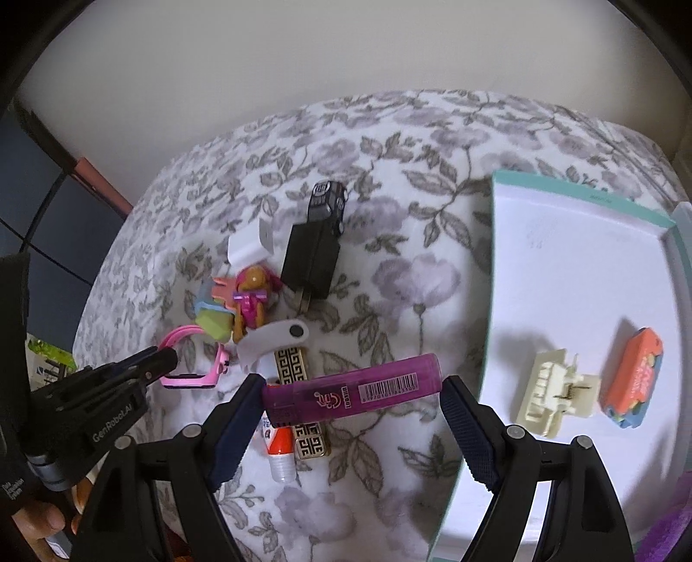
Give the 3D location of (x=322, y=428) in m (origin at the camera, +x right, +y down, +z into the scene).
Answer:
(-0.020, 0.088, 0.174)

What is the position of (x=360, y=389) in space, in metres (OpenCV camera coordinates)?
(0.004, 0.037, 0.110)

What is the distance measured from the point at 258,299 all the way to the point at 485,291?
169mm

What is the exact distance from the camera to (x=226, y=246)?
0.297m

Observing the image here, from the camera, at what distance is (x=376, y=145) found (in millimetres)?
285

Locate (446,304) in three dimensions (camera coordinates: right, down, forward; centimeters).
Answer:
(7.1, 0.0, 18.6)

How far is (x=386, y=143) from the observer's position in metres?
0.281

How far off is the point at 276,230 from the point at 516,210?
24.4cm

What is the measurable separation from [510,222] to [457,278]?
0.242ft

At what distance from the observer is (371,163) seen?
0.273 m

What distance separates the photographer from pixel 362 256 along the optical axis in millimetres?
226

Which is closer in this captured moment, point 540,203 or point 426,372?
point 426,372

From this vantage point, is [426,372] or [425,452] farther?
[425,452]

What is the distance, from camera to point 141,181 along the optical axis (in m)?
0.854

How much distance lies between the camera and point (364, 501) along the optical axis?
147mm

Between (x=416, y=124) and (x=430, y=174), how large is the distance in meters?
0.110

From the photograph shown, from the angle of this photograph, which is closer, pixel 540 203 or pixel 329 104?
pixel 540 203

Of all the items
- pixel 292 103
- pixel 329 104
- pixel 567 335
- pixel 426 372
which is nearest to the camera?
pixel 426 372

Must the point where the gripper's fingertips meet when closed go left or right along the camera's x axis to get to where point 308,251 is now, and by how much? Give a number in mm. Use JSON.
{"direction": "left", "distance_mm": 33}

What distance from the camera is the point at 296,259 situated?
19.7cm

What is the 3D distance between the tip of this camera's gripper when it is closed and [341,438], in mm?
72

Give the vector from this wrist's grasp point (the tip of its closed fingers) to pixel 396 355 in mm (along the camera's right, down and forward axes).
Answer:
(31, 0, 55)

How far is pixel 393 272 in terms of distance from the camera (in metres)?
0.210

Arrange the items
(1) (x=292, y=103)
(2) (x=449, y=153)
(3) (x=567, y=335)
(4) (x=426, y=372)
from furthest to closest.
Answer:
(1) (x=292, y=103) > (2) (x=449, y=153) > (3) (x=567, y=335) > (4) (x=426, y=372)

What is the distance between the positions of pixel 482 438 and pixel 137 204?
945 millimetres

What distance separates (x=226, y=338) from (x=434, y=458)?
0.551ft

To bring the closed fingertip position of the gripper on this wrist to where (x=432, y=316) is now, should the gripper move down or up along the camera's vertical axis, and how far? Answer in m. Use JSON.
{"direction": "up", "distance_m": 0.028}
